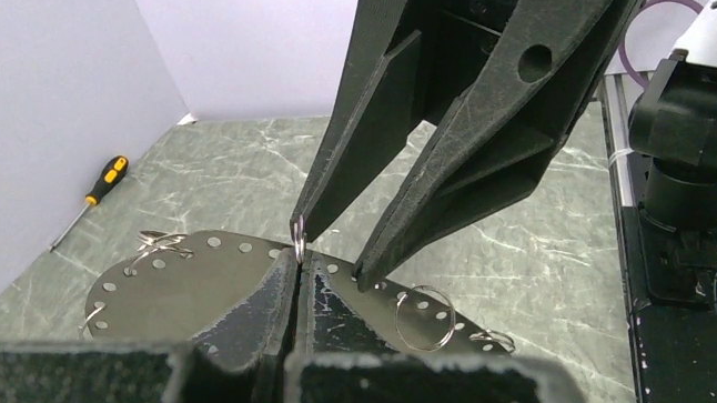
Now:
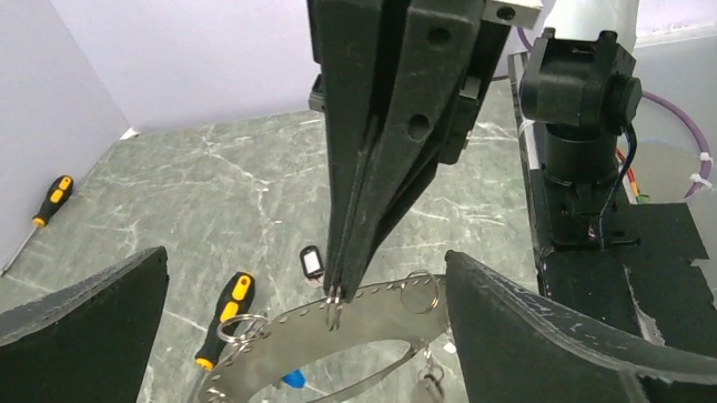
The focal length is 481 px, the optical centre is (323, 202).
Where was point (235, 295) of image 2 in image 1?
hidden
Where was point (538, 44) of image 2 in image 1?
[663, 67]
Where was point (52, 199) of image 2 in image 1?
[106, 178]
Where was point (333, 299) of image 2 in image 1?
moved
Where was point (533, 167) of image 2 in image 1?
[626, 203]
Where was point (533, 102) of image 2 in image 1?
[645, 131]
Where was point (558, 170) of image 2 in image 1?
[661, 212]
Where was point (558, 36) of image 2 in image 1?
[691, 59]
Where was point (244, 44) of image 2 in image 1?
[314, 40]
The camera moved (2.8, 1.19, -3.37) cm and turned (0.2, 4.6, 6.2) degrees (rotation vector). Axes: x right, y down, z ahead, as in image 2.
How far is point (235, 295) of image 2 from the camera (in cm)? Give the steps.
Match in image 1: hidden, so can't triangulate
Estimated depth: about 46.9 cm
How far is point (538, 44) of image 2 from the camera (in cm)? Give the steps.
Match in image 1: (663, 67)
Lens distortion: small
With the camera's turn undone = (663, 67) rotated by (-0.2, -4.6, -6.2) degrees = (593, 43)
Shift in x = 593 - 538 = 55 px
Pixels from centre = 593 - 323 = 270 px
Depth = (focal length * move right - pixels from centre * move ahead) / shift = (481 * 2.8 - 270 * (-3.37)) / 55 = (1346.8 - (-909.9)) / 55 = 2256.7 / 55 = 41.0 cm
